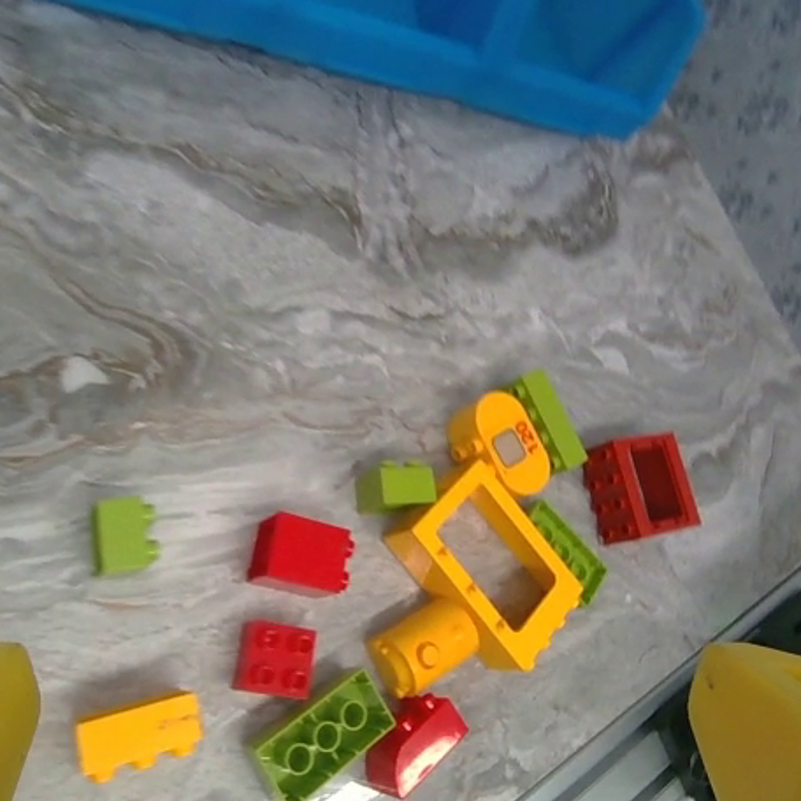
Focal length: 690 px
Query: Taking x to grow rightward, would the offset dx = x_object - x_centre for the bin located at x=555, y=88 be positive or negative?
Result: positive
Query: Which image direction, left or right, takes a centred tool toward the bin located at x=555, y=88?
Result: right
